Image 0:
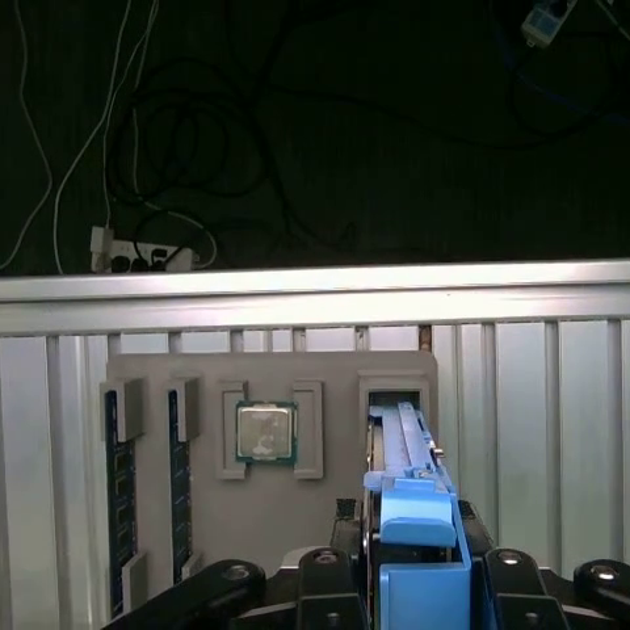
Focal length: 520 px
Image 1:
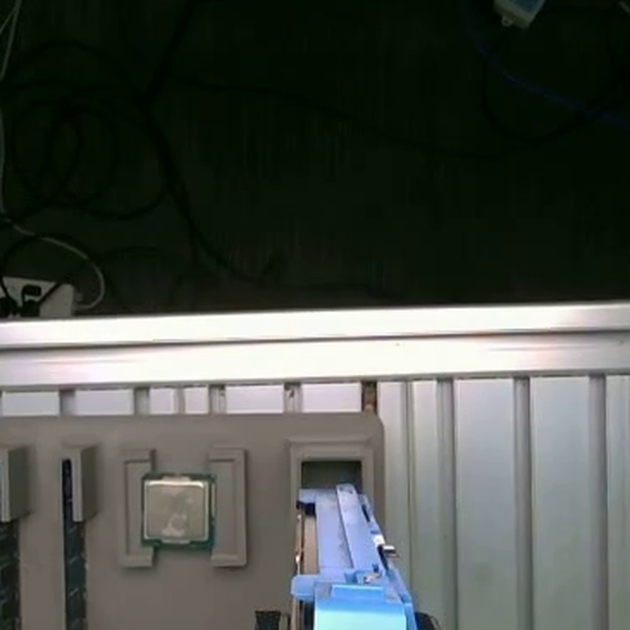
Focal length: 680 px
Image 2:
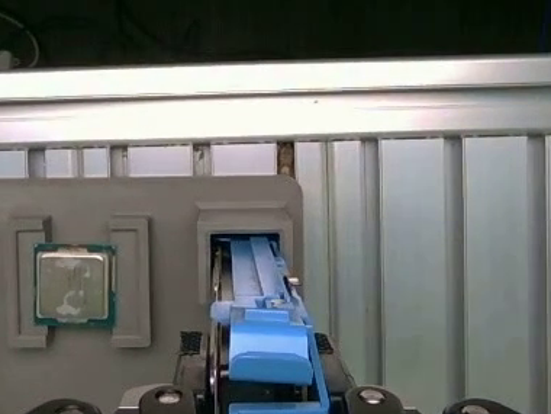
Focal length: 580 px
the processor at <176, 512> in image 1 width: 35 millimeters.
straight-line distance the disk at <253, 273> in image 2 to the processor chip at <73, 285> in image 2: 104 millimeters.
